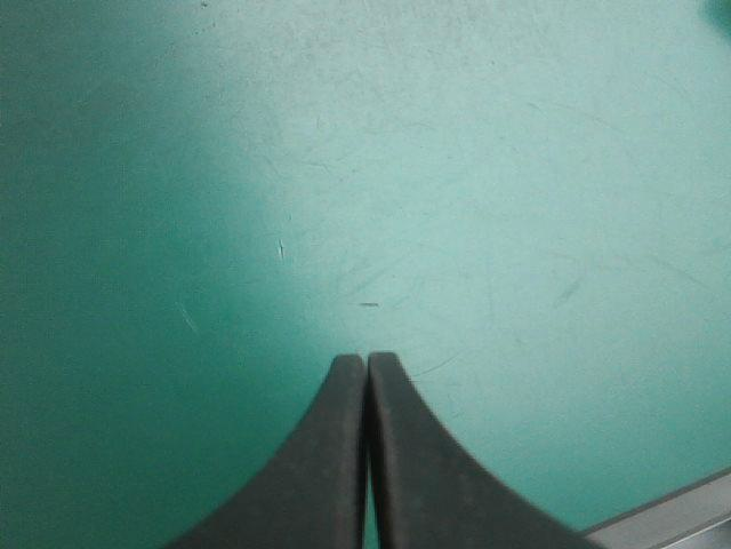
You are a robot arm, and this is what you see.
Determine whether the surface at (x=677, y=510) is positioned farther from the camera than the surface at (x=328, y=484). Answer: yes
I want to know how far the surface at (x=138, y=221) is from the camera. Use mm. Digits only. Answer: 274
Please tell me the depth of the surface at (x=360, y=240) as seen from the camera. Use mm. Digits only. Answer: 278
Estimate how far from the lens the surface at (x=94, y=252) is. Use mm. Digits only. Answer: 270
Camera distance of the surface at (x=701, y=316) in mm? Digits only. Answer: 279
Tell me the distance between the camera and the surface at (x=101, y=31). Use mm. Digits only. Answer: 288
